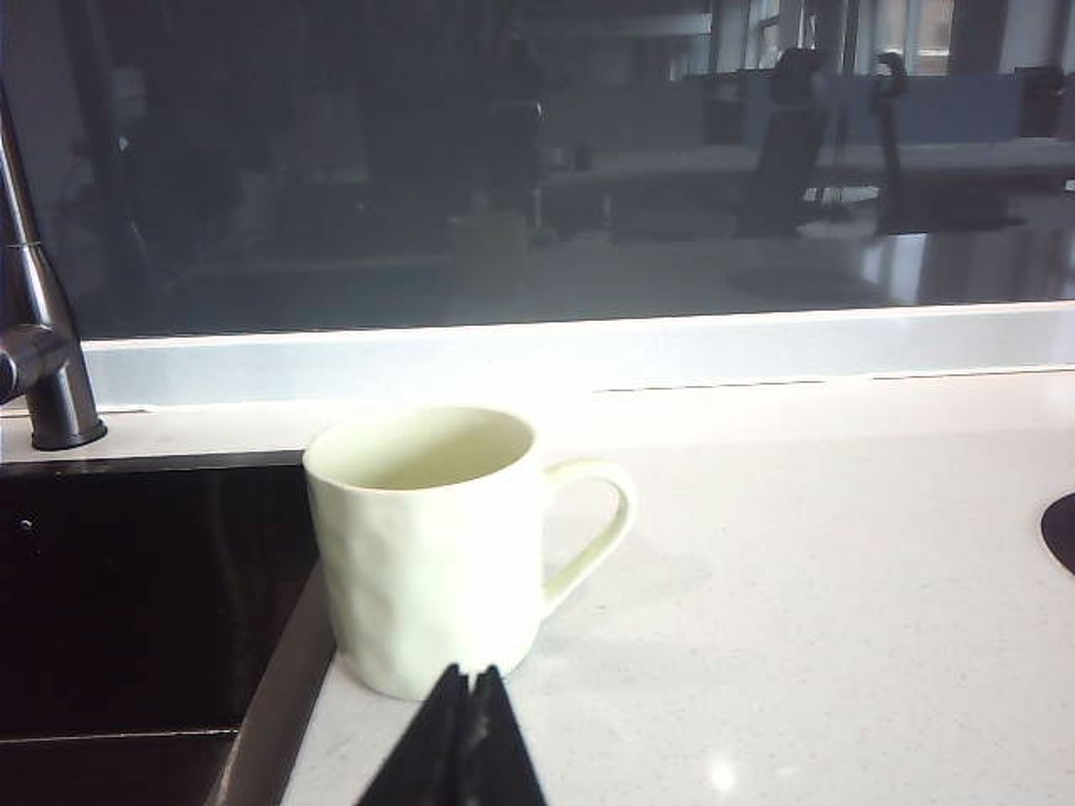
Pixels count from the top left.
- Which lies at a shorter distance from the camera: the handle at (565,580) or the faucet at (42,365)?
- the handle
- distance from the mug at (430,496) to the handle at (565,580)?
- 86 mm
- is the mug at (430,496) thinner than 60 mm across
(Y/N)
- N
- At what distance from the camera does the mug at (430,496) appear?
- 255 mm
